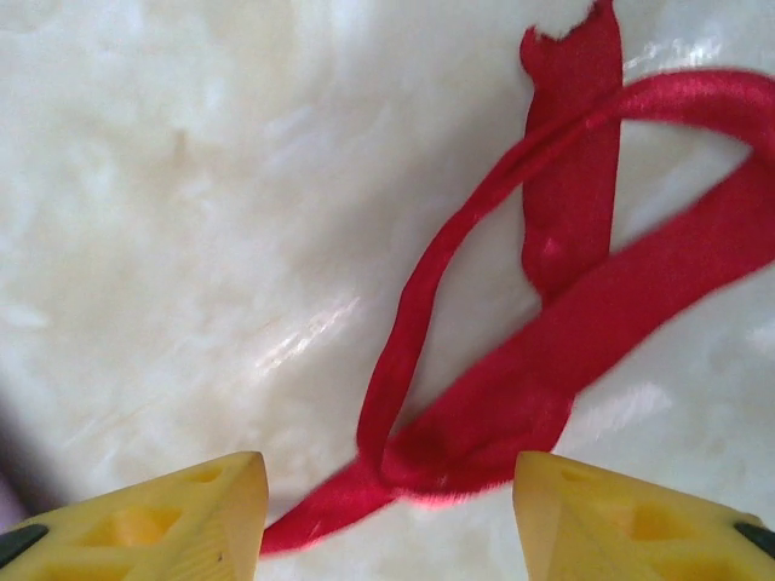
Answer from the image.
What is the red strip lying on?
The red strip is lying on a pale, shiny, marbled surface.
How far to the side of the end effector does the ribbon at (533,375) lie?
right: 0.036 meters
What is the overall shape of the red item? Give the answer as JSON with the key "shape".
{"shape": "long flat strip, looped and twisted"}
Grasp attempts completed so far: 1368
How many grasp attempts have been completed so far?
So far, 1368 grasp attempts have been completed.
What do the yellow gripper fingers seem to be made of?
Plastic, by the look of it
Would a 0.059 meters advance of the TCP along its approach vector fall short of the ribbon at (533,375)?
nope
